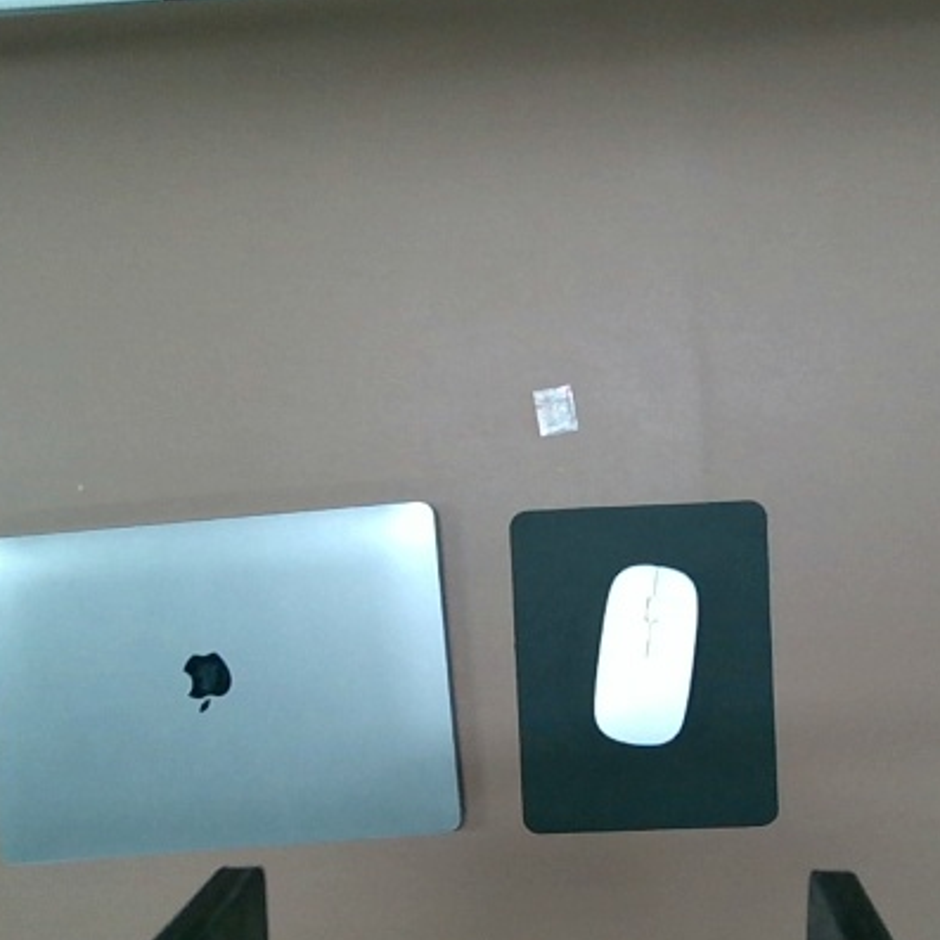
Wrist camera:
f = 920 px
- If the silver laptop got shoved away from the white mouse, would it move to the right from the camera's view?
(A) yes (B) no
- (B)
- If the white mouse rolls and bumps the silver laptop, does the silver laptop get pushed left or right as the camera sees it?
(A) right (B) left
- (B)
- If a robot planned a grasp for the white mouse assuming it was the size of the silver laptop, would it overestimate or underestimate the object's width?
(A) underestimate (B) overestimate
- (B)
- A slot cut to match the width of the white mouse is used for the silver laptop. Is the slot too narrow or too wide for it?
(A) too wide (B) too narrow
- (B)
